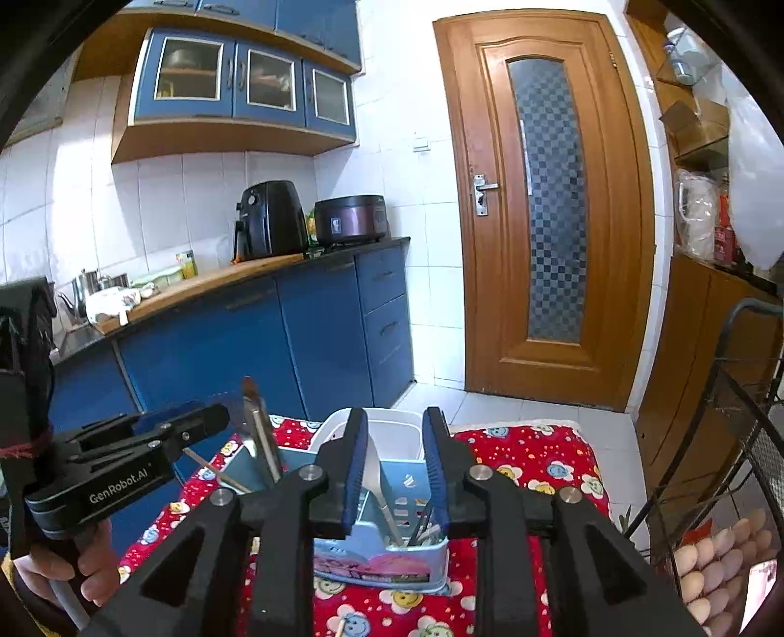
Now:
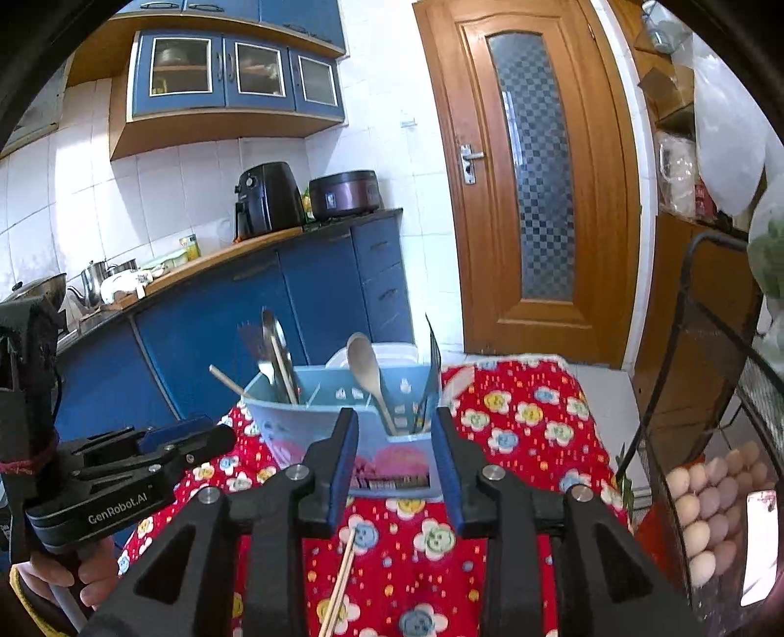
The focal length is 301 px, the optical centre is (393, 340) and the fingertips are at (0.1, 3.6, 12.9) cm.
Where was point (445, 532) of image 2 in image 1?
[442, 629]
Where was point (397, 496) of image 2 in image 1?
[393, 588]
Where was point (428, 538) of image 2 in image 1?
[424, 634]
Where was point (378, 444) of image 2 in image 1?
[375, 550]
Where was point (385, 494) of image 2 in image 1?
[380, 585]
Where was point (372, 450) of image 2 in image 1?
[367, 554]
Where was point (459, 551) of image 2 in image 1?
out of view
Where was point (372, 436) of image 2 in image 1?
[369, 541]
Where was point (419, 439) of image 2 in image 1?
[421, 549]
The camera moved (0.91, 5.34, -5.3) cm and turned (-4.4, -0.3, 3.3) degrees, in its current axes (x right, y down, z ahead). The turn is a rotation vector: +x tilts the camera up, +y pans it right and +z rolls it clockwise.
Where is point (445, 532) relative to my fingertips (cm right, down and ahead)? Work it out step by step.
Match in image 1: (442, 629)
Lens distortion: too large to triangulate
Depth ~ 23.6 cm
Right of the camera ~ 4.8 cm
Down from the camera ~ 17.9 cm
Offset = (right, down, depth) - fingertips = (4.8, 17.9, 23.6) - (0.1, 3.6, 12.9) = (4.7, 14.3, 10.7) cm
Would the fingertips close on that exact spot? no
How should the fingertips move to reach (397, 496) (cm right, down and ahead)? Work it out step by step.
Match in image 1: (393, 588)
Lens distortion: too large to triangulate
Depth ~ 28.4 cm
Right of the camera ~ 0.5 cm
Down from the camera ~ 16.3 cm
Offset = (right, down, depth) - fingertips = (0.5, 16.3, 28.4) - (0.1, 3.6, 12.9) = (0.4, 12.7, 15.5) cm
Would the fingertips close on that exact spot? no
